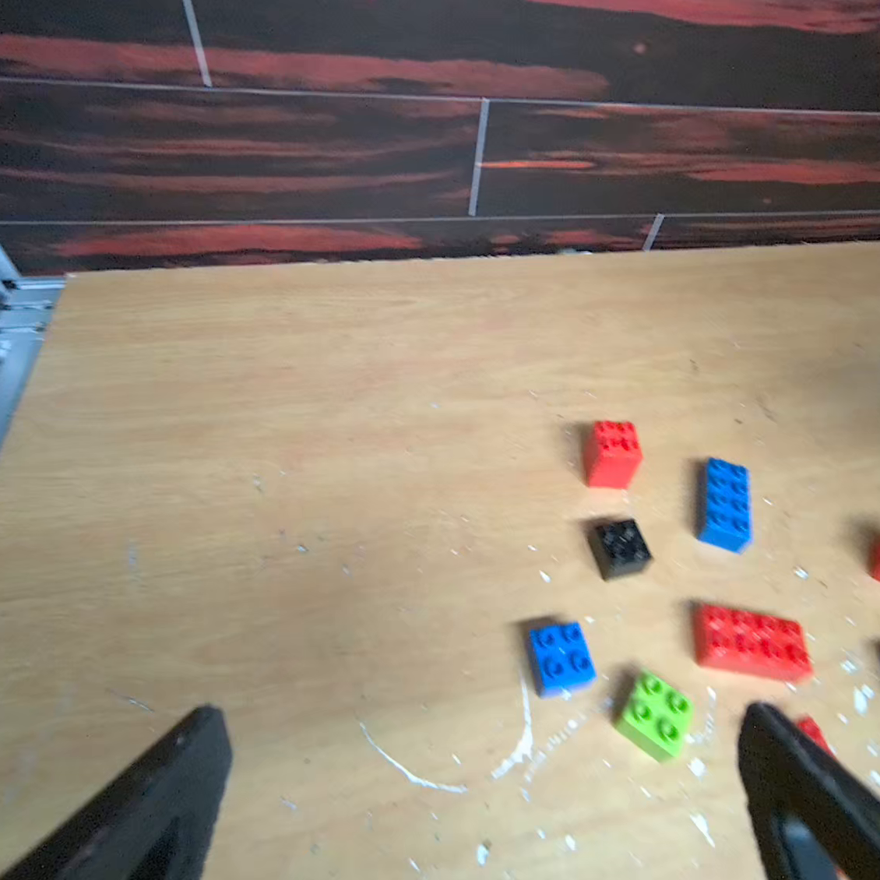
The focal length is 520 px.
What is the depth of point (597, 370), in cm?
48.6
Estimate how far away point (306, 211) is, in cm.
51.3
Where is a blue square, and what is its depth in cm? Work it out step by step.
Pixel: (559, 649)
Edges: (533, 664), (588, 653)
Span in the image = sqrt((588 - 533)**2 + (664 - 653)**2) = 56 px
Actual span ~ 3.3 cm
Depth = focal length * actual span / span in the image = 520 * 3.3 / 56 = 30.6 cm
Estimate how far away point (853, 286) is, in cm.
63.2
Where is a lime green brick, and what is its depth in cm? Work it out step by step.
Pixel: (652, 723)
Edges: (638, 745), (675, 690)
Span in the image = sqrt((675 - 638)**2 + (745 - 690)**2) = 66 px
Actual span ~ 3.6 cm
Depth = focal length * actual span / span in the image = 520 * 3.6 / 66 = 28.4 cm
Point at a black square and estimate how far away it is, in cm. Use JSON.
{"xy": [621, 551], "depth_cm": 35.1}
